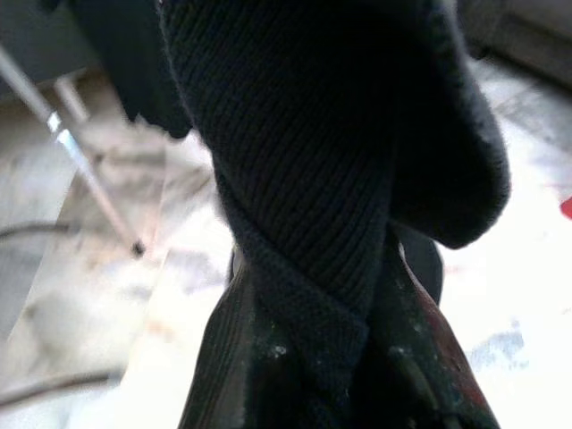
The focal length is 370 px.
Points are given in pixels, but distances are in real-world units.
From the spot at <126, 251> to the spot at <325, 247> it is 98.4cm.
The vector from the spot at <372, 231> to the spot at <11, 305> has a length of 107.6cm.
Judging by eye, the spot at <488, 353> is 79.6cm from the camera.
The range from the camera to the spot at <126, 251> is 93.5cm.
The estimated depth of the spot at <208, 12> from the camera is 5.2cm.
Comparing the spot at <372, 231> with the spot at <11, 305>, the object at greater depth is the spot at <11, 305>.
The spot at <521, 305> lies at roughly 85.8cm from the camera.
